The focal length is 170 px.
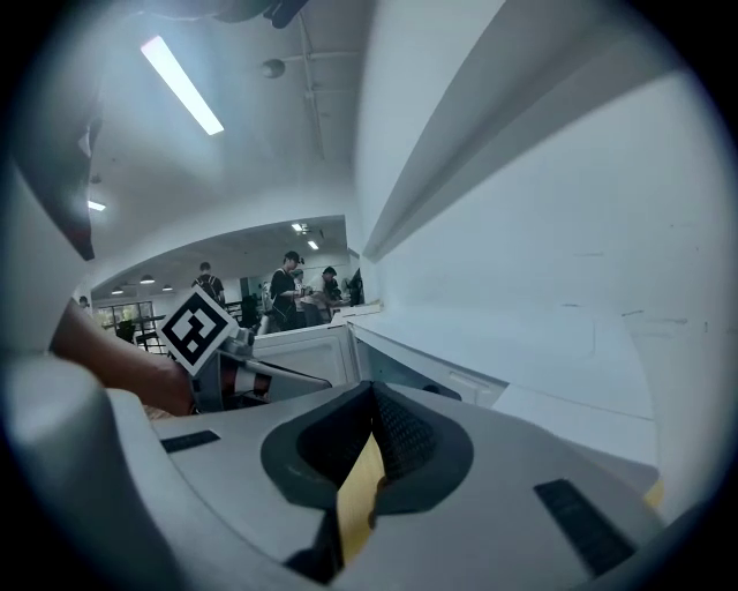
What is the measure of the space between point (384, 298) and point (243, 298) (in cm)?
414.4

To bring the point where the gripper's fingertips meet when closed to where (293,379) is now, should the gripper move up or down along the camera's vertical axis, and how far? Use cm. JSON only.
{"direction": "down", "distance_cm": 3.0}

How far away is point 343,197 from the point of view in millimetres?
2502

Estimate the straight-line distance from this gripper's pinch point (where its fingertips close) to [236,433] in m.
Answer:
0.08

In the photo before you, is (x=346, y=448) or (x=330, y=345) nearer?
(x=346, y=448)

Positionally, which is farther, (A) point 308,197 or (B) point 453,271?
(A) point 308,197

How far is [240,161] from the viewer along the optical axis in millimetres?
1983

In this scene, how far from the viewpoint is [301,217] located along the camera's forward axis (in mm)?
2438

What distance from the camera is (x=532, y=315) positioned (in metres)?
0.34

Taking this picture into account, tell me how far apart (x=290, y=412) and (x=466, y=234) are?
2.203 feet

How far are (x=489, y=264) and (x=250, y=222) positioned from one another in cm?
316.0

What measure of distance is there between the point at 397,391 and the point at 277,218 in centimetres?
302.9

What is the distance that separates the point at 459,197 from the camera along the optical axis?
0.55 m

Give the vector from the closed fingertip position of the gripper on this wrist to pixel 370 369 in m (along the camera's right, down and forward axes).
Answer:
(0.000, 0.123, 0.295)

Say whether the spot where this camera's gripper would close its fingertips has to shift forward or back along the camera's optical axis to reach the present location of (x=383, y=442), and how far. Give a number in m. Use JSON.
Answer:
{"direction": "back", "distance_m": 0.021}

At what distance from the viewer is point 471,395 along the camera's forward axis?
12.5 cm

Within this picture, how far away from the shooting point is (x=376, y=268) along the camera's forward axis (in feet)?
7.88

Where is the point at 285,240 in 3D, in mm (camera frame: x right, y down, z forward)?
(-2319, -1482, 4173)

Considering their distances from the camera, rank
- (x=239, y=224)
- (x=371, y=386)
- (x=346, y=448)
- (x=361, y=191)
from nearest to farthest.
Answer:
(x=346, y=448) → (x=371, y=386) → (x=361, y=191) → (x=239, y=224)

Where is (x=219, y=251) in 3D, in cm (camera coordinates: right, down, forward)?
(-396.6, -118.4, 354.4)

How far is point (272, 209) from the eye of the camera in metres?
2.36

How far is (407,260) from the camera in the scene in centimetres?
118.3

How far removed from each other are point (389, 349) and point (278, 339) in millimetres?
248

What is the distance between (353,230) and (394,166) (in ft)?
6.54

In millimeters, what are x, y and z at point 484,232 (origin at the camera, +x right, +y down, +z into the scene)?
(345, -200, 468)

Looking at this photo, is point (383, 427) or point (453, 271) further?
point (453, 271)

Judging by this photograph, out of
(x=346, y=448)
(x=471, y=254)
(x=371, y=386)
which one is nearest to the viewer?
(x=346, y=448)
